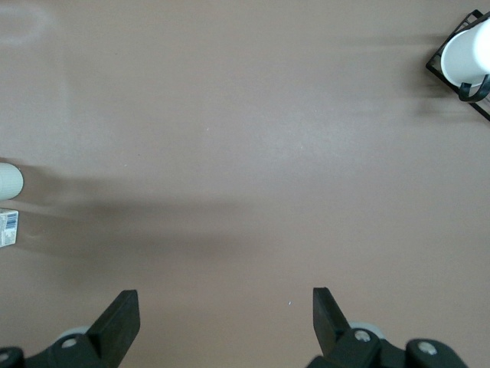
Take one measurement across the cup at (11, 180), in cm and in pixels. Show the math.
True size ≈ 6.7 cm
Edge pixels: (11, 165), (11, 198)
Apparent size = 198 − 165 = 33 px
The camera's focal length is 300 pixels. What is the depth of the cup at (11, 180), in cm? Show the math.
Distance = focal length × true size ÷ apparent size = 300 × 6.7 ÷ 33 = 60.9 cm
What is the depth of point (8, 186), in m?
0.575
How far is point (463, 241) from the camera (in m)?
0.595
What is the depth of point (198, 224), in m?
0.612
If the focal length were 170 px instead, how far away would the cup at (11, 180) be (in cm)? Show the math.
Distance = focal length × true size ÷ apparent size = 170 × 6.7 ÷ 33 = 34.5 cm
